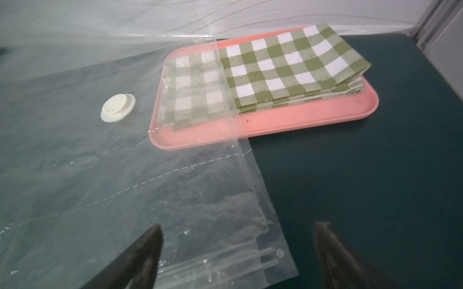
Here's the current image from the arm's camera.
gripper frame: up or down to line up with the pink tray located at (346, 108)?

You'd move up.

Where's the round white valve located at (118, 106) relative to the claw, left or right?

Left, I think.

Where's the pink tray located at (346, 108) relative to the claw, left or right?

Right, I think.

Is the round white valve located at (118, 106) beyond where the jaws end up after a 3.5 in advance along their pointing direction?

yes

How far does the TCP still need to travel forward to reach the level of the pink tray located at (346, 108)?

166 mm in the pointing direction.

